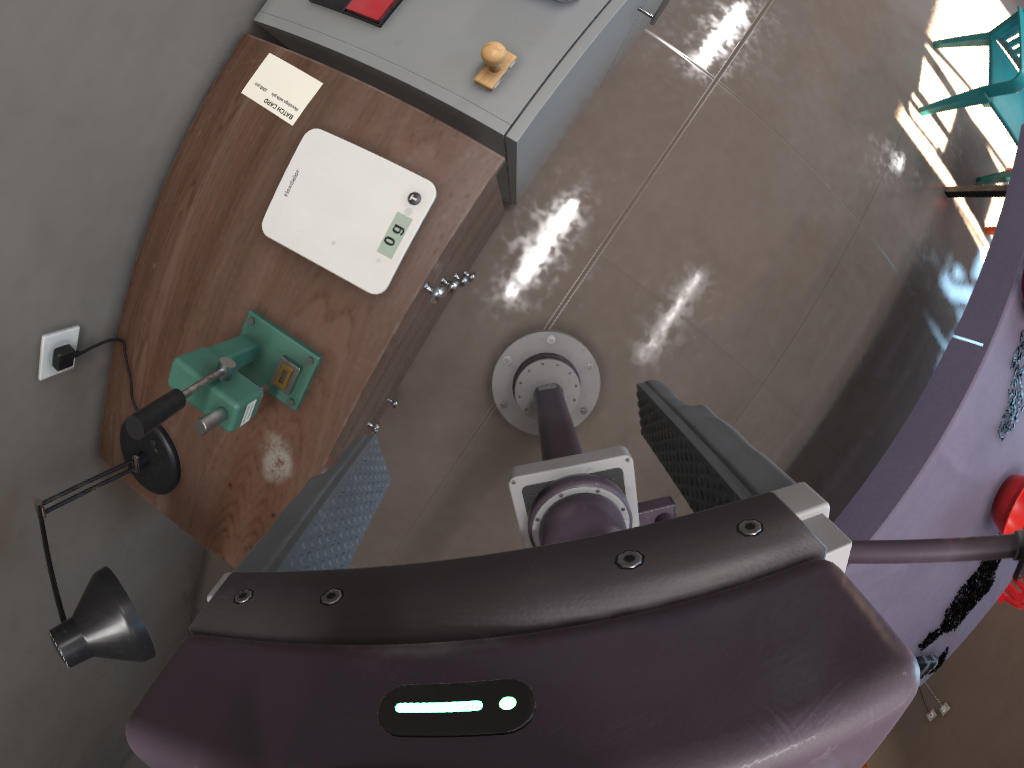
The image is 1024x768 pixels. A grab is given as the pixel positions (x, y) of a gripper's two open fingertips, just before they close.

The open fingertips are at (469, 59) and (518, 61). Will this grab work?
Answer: Yes

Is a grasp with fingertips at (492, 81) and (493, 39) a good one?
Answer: Yes

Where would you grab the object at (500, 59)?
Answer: [[473, 62], [513, 57]]

